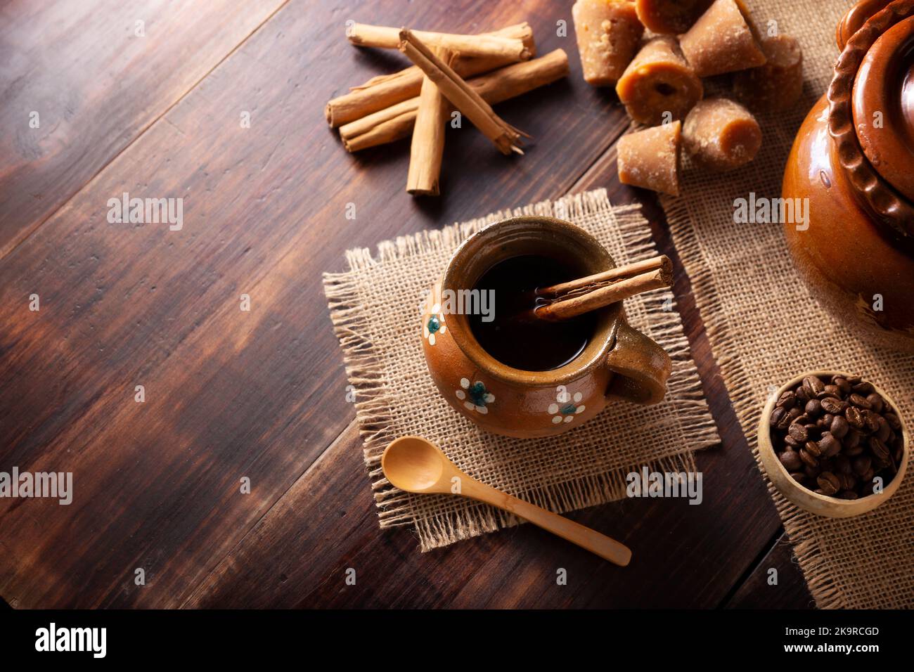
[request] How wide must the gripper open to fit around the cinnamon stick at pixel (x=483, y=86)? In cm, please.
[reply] 1.8 centimetres
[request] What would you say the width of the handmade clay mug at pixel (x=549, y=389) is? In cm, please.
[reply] 10.6 centimetres
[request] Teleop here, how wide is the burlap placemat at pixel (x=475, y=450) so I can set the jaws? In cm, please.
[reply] 16.7 centimetres
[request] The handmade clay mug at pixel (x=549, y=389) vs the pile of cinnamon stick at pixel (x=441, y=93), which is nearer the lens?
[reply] the handmade clay mug
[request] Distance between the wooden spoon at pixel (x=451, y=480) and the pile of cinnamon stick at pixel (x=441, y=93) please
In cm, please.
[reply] 19.5 centimetres
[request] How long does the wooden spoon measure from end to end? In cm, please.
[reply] 12.5 centimetres
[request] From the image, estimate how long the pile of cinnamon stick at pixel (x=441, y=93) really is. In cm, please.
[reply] 12.6 centimetres
